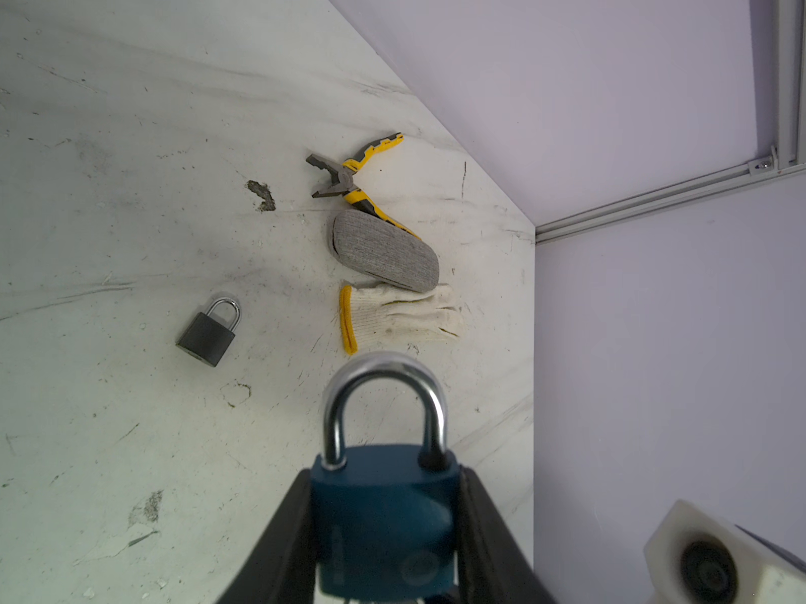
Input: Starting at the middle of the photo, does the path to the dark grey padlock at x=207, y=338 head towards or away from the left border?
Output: towards
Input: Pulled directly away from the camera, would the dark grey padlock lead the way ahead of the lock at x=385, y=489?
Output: yes
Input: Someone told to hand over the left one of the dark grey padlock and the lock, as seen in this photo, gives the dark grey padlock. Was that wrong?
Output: no
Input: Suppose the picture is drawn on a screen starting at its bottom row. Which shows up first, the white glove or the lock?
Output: the lock
